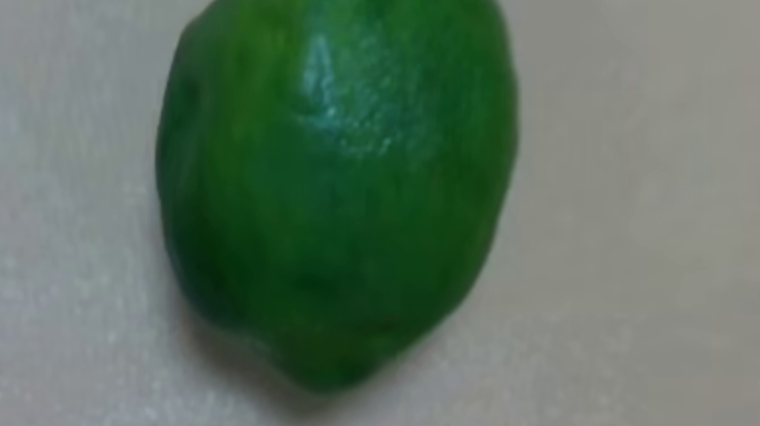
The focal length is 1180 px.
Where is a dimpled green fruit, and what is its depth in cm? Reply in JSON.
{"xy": [338, 132], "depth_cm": 18.3}
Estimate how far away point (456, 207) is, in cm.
19.1
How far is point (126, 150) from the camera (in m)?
0.244
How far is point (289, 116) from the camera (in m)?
0.184
